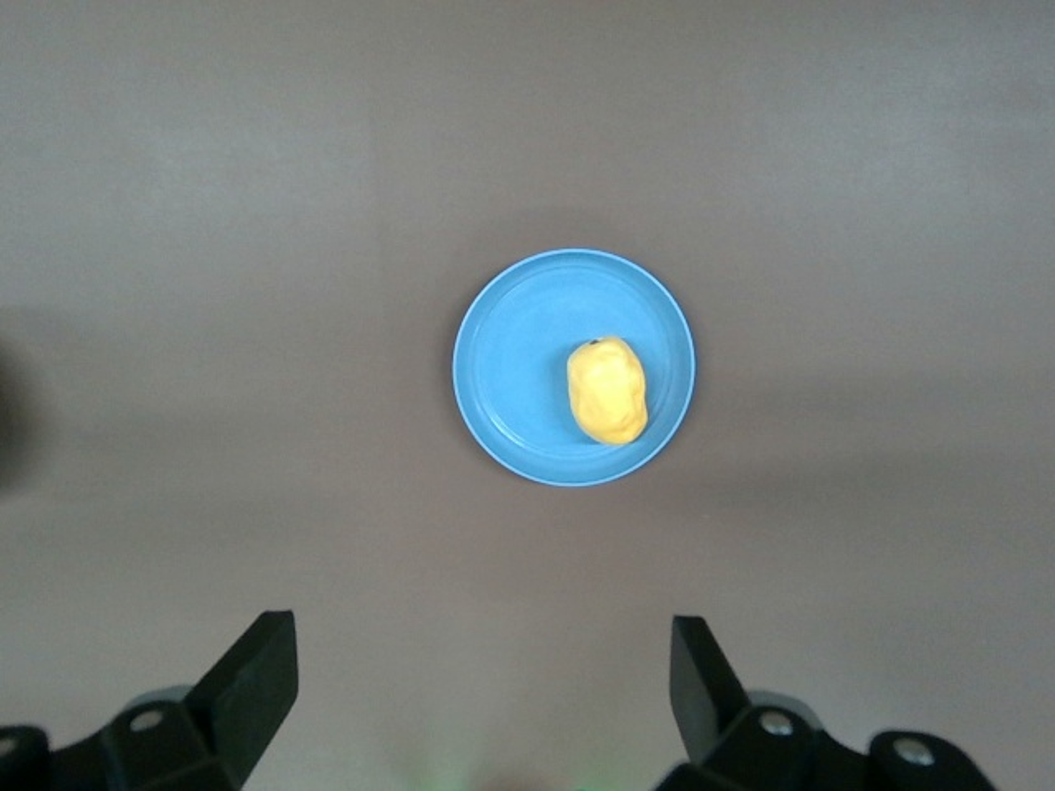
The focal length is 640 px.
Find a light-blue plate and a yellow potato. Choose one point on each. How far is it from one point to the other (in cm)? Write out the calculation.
Light-blue plate: at (557, 300), depth ≈ 53.3 cm
Yellow potato: at (605, 374), depth ≈ 50.3 cm
Difference across the image ≈ 7.3 cm
Depth difference = 53.3 - 50.3 = 3.0 cm
Distance = √(difference across the image² + depth difference²) = √(7.3² + 3.0²) = 7.9 cm
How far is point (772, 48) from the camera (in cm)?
48.8
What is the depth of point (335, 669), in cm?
61.0
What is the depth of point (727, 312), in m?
0.54
